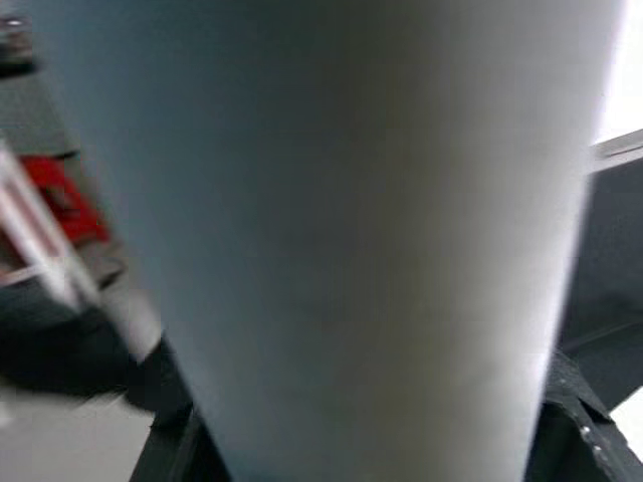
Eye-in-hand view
- What's the z-distance of point (189,36) from the camera (centimetres)?
- Approx. 2.9 cm
- Could you estimate how far the leg located at (342,222) is from the camera (centimetres)?
- Approx. 3.7 cm
- I'd like the distance from the camera to point (345,173). (Unit: centimetres)
- Approx. 3.5 cm
- Say the depth of point (282,209). (Unit: centimetres)
- Approx. 3.7 cm
- If I'm looking through this camera, how far away is point (447,107) (centimetres)?
- Approx. 3.3 cm
